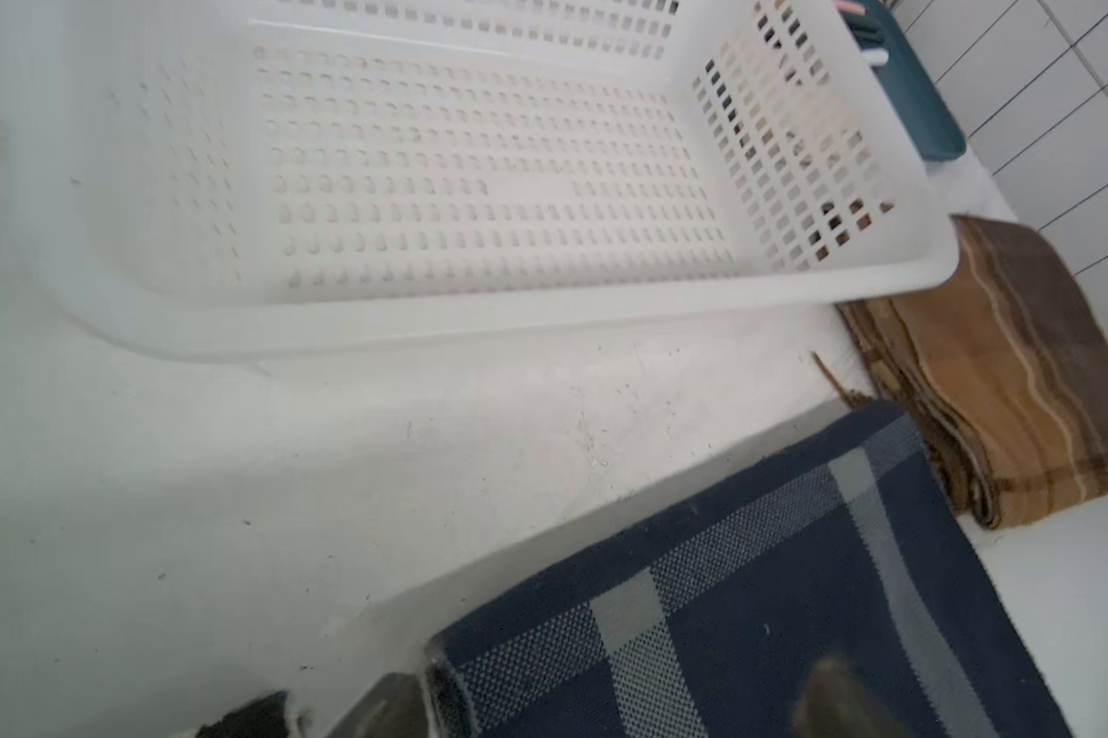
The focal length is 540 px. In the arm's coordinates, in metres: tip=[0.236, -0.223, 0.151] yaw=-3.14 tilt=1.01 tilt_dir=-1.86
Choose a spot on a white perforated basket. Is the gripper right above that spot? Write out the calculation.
White perforated basket: at (470, 318)
Where the gripper would land: (455, 680)
Gap right in the picture ≈ -0.022 m (measured parallel to the ground, though from here the point appears right of the landing spot)
Gap up in the picture ≈ 0.085 m
Picture right, in the arm's axes = (cos(yaw), sin(yaw)) = (cos(-3.14), sin(-3.14)) = (-1.000, -0.002)
Picture up, in the arm's axes = (-sin(yaw), cos(yaw)) = (0.002, -1.000)
Move = gap right · picture right + gap up · picture up = -0.022 · (-1.000, -0.002) + 0.085 · (0.002, -1.000) = (0.022, -0.085) m
Goal = tip + move = (0.236, -0.223) + (0.022, -0.085) = (0.258, -0.308) m
Length of the move = √(0.022² + (-0.085)²) = 0.088 m
Lined up (within 0.02 m)? 0.088 ≥ 0.02, so no
